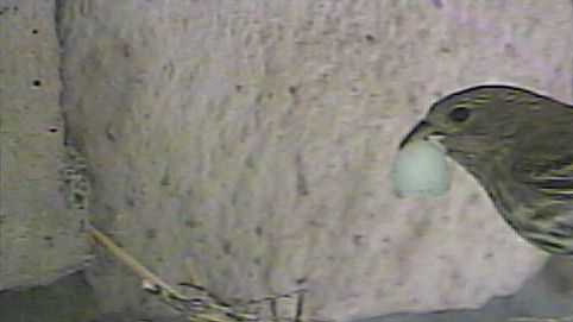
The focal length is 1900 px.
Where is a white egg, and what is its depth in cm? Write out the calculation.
Position in the image: (421, 170)
Edges: (392, 181), (446, 159)
Span in pixels = sqrt((446 - 392)**2 + (181 - 159)**2) = 58 px
Real span ~ 1.4 cm
Depth = focal length * real span / span in pixels = 1900 * 1.4 / 58 = 45.9 cm
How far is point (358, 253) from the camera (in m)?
0.501
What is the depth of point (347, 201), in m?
0.500
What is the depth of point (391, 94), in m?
0.503
